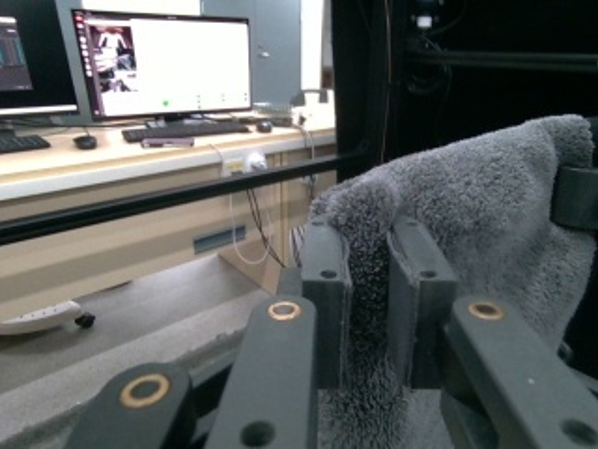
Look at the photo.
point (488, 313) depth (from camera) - 7 cm
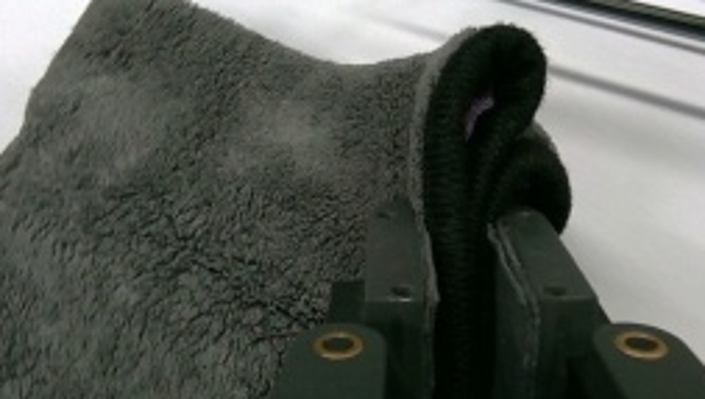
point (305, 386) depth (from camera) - 6 cm
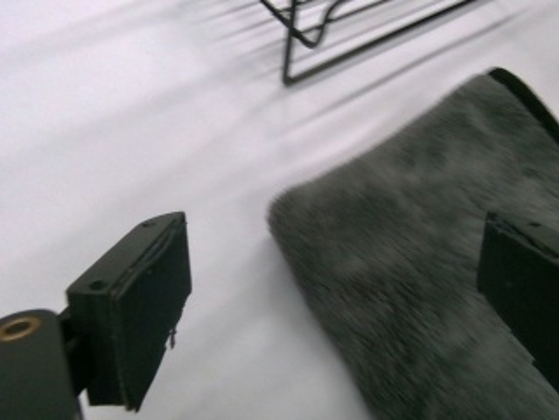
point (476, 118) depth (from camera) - 17 cm
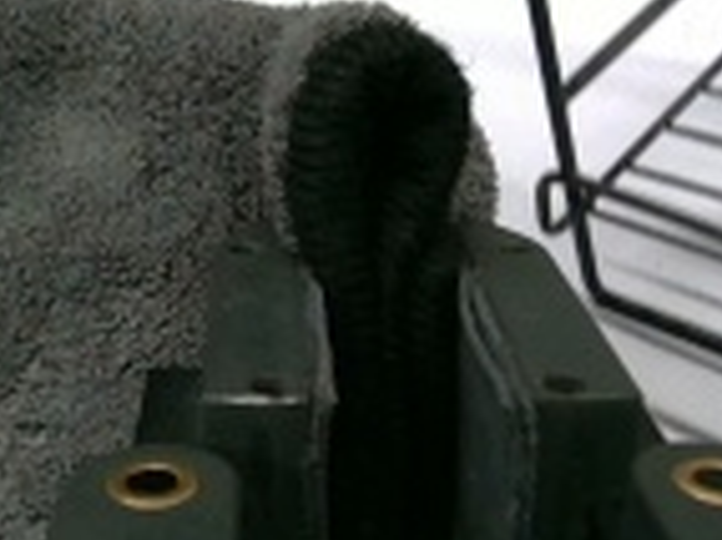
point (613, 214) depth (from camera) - 32 cm
